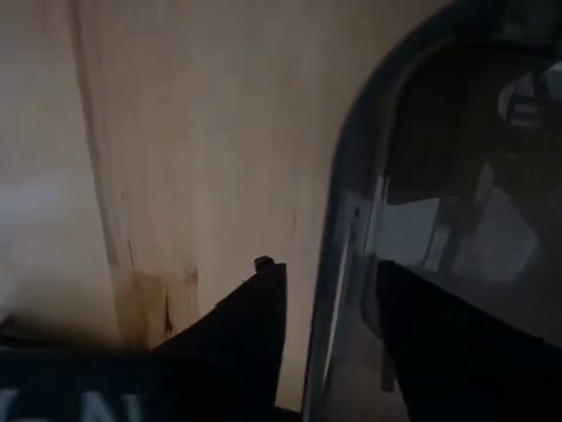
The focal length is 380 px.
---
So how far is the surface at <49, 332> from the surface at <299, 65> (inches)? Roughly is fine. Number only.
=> 7
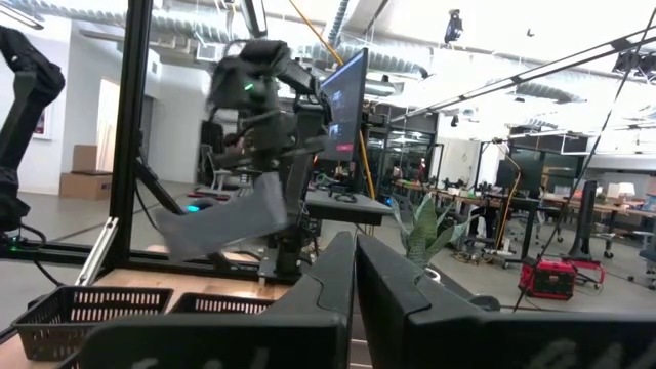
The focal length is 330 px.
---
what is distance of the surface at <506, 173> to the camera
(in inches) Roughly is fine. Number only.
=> 165
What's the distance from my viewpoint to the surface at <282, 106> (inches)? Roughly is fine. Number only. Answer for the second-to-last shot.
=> 5
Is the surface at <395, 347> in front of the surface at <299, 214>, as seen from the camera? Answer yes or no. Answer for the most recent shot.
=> yes
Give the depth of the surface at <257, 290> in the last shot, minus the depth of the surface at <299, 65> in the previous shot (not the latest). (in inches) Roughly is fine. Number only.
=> 23
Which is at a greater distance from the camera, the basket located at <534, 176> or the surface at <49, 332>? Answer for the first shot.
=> surface at <49, 332>
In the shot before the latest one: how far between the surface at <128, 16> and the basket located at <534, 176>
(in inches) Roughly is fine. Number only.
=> 5
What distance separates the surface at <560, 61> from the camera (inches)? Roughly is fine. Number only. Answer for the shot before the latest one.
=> 4
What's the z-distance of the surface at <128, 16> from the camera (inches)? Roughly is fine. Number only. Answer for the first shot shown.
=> 5
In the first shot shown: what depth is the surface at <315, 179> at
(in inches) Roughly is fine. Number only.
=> 5
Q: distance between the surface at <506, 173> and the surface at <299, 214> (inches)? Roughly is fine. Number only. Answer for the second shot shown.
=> 167
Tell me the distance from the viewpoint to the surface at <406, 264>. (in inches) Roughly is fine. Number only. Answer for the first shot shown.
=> 5
